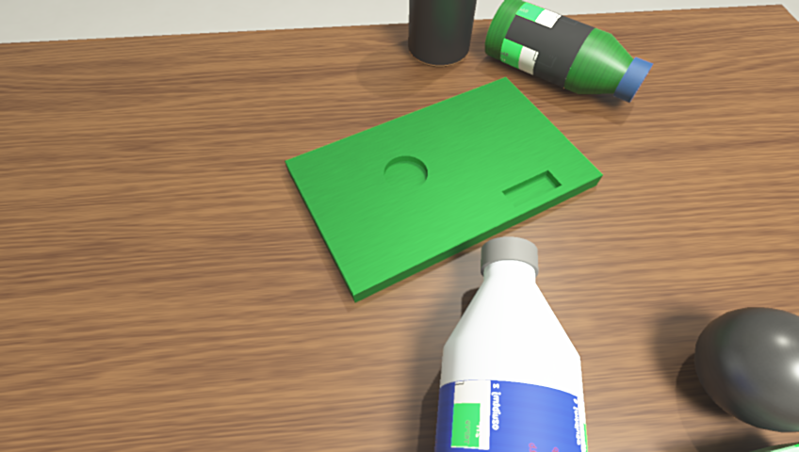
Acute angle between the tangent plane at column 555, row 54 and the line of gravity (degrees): 27
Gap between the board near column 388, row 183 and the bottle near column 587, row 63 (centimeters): 1.6
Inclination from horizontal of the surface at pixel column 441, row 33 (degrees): 90
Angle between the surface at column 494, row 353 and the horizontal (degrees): 23
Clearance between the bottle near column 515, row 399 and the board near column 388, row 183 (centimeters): 2.1
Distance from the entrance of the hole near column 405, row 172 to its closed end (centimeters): 0.6
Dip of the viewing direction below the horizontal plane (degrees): 58
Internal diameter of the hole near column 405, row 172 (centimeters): 3.0
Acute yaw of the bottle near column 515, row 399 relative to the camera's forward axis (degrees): 8
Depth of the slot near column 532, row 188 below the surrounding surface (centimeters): 0.6
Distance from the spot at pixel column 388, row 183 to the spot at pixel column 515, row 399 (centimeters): 16.7
